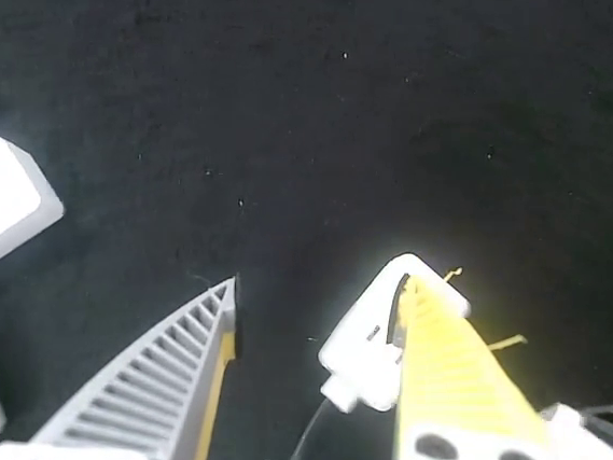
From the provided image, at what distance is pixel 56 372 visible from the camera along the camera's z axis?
0.17 metres

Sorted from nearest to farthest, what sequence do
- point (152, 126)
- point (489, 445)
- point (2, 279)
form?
point (489, 445), point (2, 279), point (152, 126)

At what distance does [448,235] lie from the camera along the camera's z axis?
19.9 cm

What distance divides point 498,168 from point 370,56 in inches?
2.87

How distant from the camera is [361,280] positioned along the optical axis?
189 mm

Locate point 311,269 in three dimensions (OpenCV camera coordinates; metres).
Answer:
(0.002, 0.015, 0.188)

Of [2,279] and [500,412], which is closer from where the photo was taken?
[500,412]

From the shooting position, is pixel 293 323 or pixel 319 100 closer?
pixel 293 323

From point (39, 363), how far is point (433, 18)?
0.21 meters

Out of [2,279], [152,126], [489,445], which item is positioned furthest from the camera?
[152,126]

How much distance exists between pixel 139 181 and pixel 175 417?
12.4 centimetres

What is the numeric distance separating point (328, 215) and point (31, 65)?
0.14 metres

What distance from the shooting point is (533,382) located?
0.19 m

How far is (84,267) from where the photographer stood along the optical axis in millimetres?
177

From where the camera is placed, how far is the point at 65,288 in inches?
6.88

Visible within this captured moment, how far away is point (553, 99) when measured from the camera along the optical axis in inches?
8.71

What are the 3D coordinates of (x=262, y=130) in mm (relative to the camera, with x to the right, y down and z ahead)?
(-18, -41, 199)

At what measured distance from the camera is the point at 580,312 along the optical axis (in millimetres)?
197

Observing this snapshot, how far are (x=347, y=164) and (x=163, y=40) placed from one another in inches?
3.68

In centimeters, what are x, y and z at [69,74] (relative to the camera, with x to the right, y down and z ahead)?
(-9.6, -6.3, 19.6)

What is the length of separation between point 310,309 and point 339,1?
0.14m

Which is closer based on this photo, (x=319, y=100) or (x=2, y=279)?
(x=2, y=279)

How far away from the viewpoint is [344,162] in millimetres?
201
